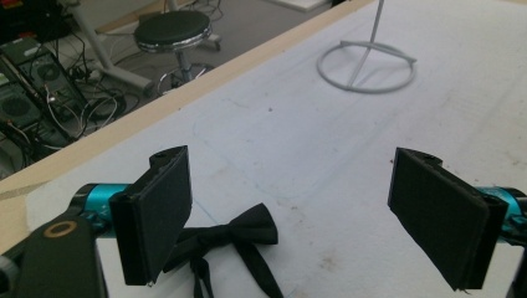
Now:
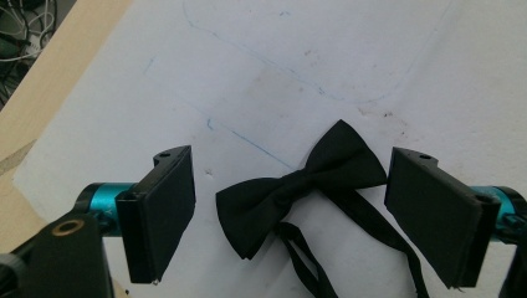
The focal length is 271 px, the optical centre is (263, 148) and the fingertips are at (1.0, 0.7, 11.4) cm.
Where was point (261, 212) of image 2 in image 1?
[186, 244]
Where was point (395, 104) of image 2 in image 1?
[300, 203]
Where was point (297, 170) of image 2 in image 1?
[222, 225]
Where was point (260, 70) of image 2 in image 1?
[224, 166]
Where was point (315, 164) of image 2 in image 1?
[235, 223]
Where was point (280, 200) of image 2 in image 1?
[203, 239]
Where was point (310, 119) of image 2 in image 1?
[244, 200]
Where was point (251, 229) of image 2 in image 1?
[176, 251]
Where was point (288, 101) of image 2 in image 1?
[234, 186]
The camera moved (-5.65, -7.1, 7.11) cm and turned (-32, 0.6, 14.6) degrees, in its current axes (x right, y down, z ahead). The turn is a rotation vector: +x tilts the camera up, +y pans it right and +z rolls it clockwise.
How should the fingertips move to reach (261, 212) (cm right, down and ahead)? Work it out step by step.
Same point in image 1: (186, 244)
Lens distortion: small
Without the rotation = (186, 244) rotated by (32, -0.6, -14.6) degrees = (193, 106)
Disparity in y = 106 - 212 = -106 px
Pixels from centre = 106 - 148 = -42 px
Depth = (focal length × move down - pixels from centre × move ahead) / disparity = (271 × (-7.1) - (-42) × 7.11) / (-106) = (-1924.1 - (-298.62)) / (-106) = -1625.48 / (-106) = 15.3 cm
Right of the camera = (x - centre x) × depth / focal length = (261 - 263) × 15.3 / 271 = -0.1 cm
Down from the camera = (y - centre y) × depth / focal length = (212 - 148) × 15.3 / 271 = 3.6 cm
From the fingertips = (right, down, depth) - fingertips = (-0.1, 3.6, 15.3) - (1.0, 0.7, 11.4) = (-1.1, 2.9, 3.9) cm
Between the fingers? no
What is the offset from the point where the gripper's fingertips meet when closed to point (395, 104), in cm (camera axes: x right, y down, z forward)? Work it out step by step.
Same point in image 1: (300, 203)
Lens distortion: small
Without the rotation = (300, 203) rotated by (32, -0.6, -14.6) degrees = (292, 36)
Disparity in x = 292 - 395 = -103 px
Pixels from centre = 292 - 263 = 29 px
Depth = (focal length × move right - pixels from centre × move ahead) / disparity = (271 × (-5.65) - 29 × 7.11) / (-103) = (-1531.15 - 206.19) / (-103) = -1737.34 / (-103) = 16.9 cm
Right of the camera = (x - centre x) × depth / focal length = (395 - 263) × 16.9 / 271 = 8.2 cm
Down from the camera = (y - centre y) × depth / focal length = (104 - 148) × 16.9 / 271 = -2.7 cm
From the fingertips = (right, down, depth) - fingertips = (8.2, -2.7, 16.9) - (1.0, 0.7, 11.4) = (7.2, -3.4, 5.5) cm
Between the fingers? no
